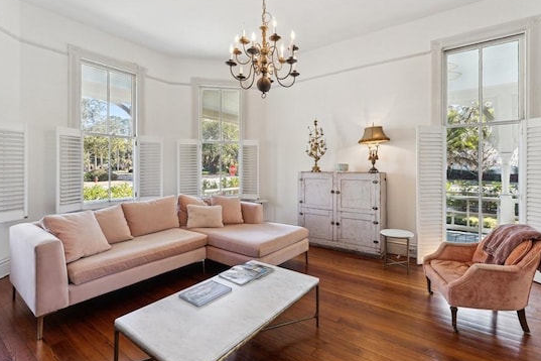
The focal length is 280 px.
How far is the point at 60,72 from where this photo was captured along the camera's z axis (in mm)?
3804

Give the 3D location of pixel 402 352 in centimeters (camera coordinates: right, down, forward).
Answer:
(93, 121, 204)

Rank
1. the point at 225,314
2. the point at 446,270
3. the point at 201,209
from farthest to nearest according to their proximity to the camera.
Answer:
the point at 201,209, the point at 446,270, the point at 225,314

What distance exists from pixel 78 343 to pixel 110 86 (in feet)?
11.7

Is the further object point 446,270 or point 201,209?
point 201,209

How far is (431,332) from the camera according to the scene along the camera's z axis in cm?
226

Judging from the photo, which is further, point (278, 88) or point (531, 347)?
point (278, 88)

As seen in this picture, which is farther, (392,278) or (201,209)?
(201,209)

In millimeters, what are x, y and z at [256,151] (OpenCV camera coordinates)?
(-259, -548, 5344)

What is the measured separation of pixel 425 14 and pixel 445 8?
0.24 meters

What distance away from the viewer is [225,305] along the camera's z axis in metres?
1.94

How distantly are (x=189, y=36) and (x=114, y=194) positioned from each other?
2671mm

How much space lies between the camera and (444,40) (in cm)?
363

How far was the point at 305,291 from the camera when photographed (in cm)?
216

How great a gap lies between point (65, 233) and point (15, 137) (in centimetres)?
155

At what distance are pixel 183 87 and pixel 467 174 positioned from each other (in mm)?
4698

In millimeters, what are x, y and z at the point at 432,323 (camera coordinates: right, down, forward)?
(1349, 1179, 2384)

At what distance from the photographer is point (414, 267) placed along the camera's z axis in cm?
364

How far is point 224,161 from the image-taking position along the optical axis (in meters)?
5.32

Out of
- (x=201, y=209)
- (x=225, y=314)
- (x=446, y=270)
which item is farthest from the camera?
(x=201, y=209)

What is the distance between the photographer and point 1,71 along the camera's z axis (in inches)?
126

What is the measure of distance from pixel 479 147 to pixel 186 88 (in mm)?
4653

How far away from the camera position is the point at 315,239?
14.8 ft
